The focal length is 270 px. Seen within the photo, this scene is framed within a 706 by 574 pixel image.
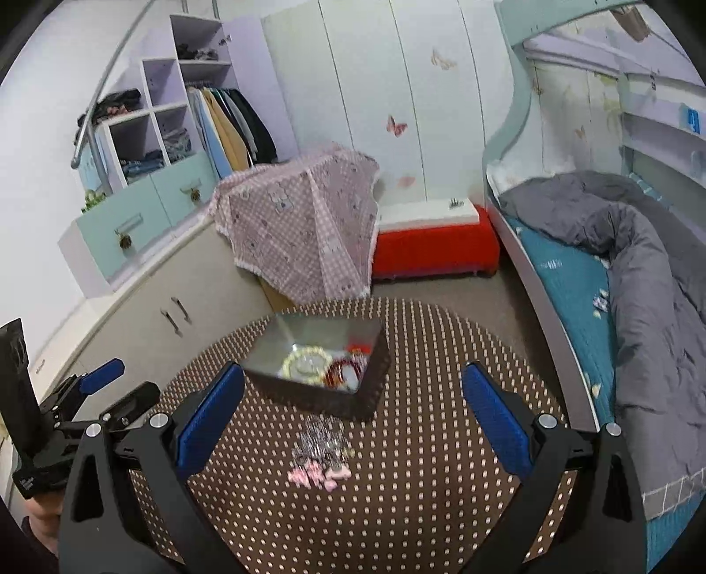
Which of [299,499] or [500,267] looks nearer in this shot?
[299,499]

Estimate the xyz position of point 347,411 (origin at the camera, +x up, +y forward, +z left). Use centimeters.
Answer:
(-12.2, 25.2, 0.5)

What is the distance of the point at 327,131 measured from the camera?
1432 millimetres

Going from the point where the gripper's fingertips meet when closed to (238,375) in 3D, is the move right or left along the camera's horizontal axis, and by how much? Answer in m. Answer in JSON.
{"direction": "left", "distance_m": 0.049}

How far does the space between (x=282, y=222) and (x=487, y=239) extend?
102.1cm

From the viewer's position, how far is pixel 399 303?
0.40 meters

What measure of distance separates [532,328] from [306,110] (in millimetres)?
1703

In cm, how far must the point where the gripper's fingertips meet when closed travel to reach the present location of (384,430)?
16.5

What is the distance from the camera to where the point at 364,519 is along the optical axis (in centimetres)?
17.6

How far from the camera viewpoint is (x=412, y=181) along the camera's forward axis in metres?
1.53

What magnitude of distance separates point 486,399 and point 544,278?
2.962 feet

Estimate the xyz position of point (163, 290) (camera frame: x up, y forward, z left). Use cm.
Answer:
(-0.6, 76.9, 64.4)

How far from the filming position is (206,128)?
3.258ft

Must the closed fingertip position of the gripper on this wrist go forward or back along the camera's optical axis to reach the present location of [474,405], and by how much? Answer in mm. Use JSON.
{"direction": "back", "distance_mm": 34}

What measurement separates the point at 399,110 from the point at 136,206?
1.38 metres

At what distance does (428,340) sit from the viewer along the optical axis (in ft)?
1.09

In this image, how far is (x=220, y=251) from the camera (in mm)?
1058

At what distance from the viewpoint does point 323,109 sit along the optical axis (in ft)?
4.43

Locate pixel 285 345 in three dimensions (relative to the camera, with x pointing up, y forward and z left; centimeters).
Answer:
(-7.6, 35.5, 8.9)

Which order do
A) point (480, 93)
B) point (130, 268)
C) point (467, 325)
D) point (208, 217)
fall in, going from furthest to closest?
point (480, 93) > point (208, 217) > point (130, 268) > point (467, 325)

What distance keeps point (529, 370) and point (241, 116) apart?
1583 millimetres

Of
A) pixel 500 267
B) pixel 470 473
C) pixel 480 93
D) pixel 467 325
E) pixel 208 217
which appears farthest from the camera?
pixel 500 267

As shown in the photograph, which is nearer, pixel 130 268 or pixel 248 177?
pixel 130 268

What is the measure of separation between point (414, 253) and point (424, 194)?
0.43m

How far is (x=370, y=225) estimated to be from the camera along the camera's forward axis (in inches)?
54.84

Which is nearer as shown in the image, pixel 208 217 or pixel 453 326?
pixel 453 326

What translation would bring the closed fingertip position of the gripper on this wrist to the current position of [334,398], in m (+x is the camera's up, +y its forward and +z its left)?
(-0.067, 0.113, 0.018)
